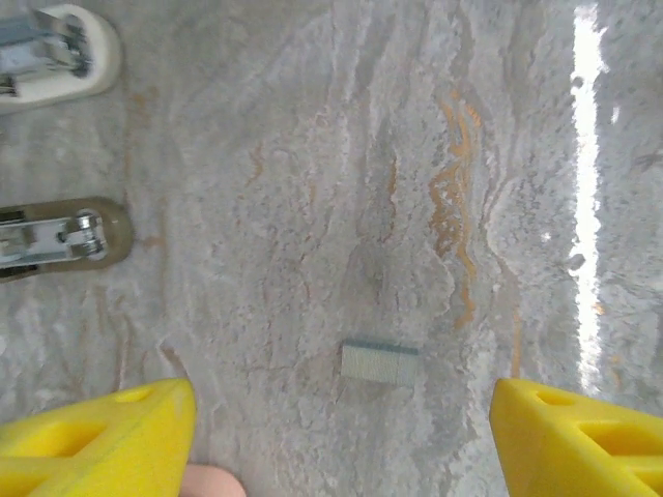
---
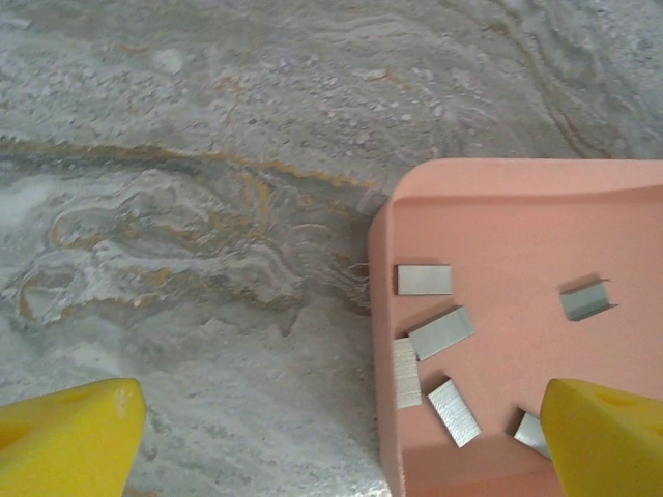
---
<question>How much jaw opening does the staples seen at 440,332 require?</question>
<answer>roughly 1.3 cm</answer>
